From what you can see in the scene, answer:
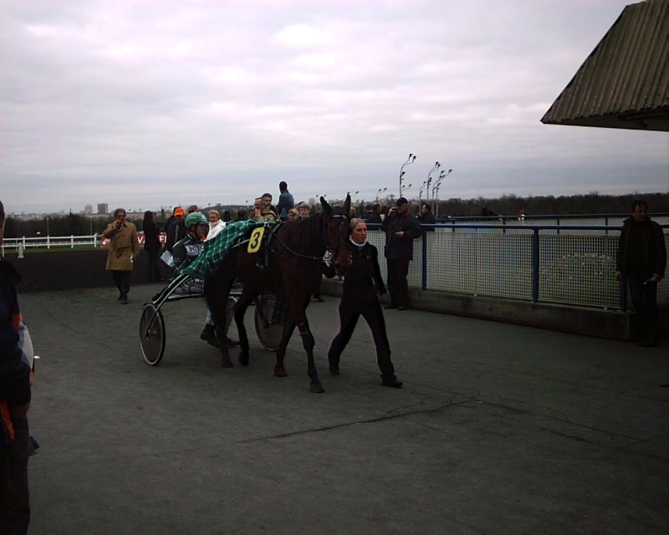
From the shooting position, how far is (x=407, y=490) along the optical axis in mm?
5234

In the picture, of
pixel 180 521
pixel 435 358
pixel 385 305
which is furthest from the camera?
pixel 385 305

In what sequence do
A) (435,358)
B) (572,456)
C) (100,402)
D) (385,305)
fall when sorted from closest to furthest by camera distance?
1. (572,456)
2. (100,402)
3. (435,358)
4. (385,305)

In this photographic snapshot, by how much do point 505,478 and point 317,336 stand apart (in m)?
6.65

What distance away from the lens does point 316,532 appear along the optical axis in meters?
4.52

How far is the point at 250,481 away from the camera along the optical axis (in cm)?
539

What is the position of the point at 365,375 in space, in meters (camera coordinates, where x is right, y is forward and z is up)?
(0.37, 9.09, -1.28)

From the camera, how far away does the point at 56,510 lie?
191 inches

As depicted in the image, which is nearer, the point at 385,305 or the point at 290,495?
the point at 290,495

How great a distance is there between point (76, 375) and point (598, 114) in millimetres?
7710

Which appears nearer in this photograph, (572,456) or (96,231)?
(572,456)

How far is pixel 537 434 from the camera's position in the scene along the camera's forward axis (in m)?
6.65

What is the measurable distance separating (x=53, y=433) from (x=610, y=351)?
283 inches

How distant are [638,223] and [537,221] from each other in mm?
12601

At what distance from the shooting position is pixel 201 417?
23.6 feet

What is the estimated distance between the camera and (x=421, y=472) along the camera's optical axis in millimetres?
5613

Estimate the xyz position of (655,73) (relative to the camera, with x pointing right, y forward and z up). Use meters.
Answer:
(4.25, 10.16, 2.56)

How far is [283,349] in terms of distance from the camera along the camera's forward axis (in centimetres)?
902

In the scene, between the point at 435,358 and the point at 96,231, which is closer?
the point at 435,358

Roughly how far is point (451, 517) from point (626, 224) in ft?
24.2

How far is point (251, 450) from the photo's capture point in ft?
20.0

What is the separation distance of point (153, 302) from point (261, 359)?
1.60 meters

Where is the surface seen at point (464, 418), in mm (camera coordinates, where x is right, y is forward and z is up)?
(1215, 7172, -1411)
